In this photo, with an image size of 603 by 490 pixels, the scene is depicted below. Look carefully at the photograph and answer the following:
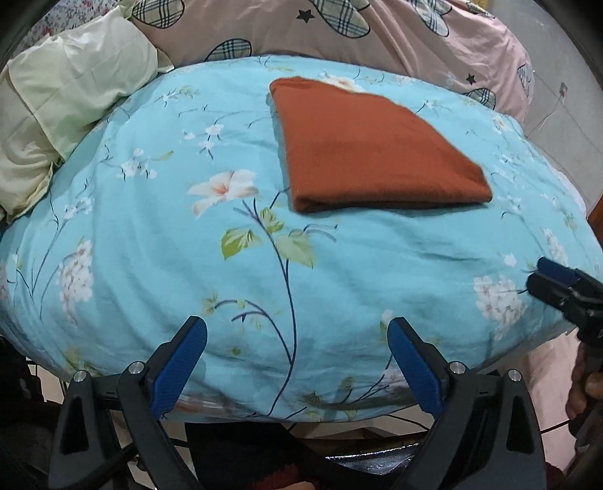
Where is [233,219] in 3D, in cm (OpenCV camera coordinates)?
(-4.9, -2.6, 17.5)

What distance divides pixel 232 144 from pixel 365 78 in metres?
0.440

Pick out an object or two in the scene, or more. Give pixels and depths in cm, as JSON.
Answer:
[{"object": "light-blue floral bedspread", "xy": [158, 271], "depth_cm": 14.4}, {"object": "folded rust-orange sweater", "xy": [377, 150], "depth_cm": 21.0}]

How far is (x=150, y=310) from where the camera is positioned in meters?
0.130

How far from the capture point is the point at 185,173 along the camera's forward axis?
20.9cm

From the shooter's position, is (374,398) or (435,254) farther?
(435,254)

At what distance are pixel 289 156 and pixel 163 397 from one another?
20.5 centimetres

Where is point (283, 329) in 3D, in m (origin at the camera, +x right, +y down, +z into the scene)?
(-0.008, 0.047, 0.137)

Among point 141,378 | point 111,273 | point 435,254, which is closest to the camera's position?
point 141,378

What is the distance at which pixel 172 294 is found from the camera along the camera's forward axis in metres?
0.138

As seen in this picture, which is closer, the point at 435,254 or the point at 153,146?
the point at 435,254

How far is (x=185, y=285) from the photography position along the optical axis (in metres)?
0.142

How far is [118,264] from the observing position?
141 millimetres

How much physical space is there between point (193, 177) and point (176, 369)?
0.184 metres

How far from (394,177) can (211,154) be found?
193mm

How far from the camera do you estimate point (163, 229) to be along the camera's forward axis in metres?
0.164

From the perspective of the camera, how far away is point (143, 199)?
0.182 metres

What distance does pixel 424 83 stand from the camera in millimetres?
465
